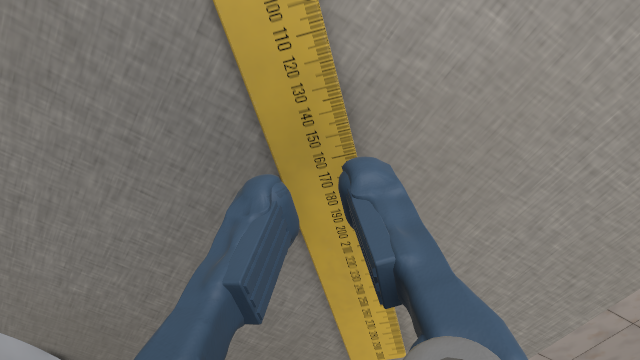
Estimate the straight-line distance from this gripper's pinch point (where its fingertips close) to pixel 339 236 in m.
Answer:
0.07

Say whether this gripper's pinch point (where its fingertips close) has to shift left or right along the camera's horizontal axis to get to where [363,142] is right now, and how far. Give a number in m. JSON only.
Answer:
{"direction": "right", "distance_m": 0.018}

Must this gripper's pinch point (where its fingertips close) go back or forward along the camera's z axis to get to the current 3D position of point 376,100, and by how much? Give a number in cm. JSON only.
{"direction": "forward", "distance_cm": 2.8}

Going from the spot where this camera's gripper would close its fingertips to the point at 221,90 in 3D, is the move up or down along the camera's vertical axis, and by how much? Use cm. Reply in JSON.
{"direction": "up", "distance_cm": 3.9}

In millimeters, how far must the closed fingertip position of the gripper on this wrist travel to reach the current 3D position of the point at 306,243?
70

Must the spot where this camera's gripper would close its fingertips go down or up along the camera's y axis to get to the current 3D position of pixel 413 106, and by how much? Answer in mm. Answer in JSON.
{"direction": "up", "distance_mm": 34}

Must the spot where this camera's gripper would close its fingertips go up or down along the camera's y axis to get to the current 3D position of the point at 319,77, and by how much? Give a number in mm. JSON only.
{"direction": "up", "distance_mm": 42}

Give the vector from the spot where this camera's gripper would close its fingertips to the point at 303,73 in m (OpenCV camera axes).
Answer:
(-0.006, -0.044, 0.019)

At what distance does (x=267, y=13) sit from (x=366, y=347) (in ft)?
0.62

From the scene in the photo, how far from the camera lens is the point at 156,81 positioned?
0.15m

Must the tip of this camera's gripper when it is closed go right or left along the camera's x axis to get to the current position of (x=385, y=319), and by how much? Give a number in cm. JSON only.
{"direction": "right", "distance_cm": 3.7}

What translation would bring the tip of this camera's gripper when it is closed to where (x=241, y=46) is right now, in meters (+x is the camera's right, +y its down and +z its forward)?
(-0.027, -0.052, 0.015)

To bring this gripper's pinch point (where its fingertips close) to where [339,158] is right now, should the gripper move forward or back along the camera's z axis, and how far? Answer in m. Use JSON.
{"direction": "forward", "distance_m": 0.039}

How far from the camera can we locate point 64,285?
21.1cm

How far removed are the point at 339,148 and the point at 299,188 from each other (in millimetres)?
26

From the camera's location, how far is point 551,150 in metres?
0.16

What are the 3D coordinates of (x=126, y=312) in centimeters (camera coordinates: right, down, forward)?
(-11.0, 7.5, 22.2)

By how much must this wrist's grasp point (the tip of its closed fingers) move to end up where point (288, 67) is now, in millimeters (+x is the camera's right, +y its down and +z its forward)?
(-11, -46, 18)

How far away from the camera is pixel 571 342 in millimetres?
1436

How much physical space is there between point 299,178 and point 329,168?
0.045 ft
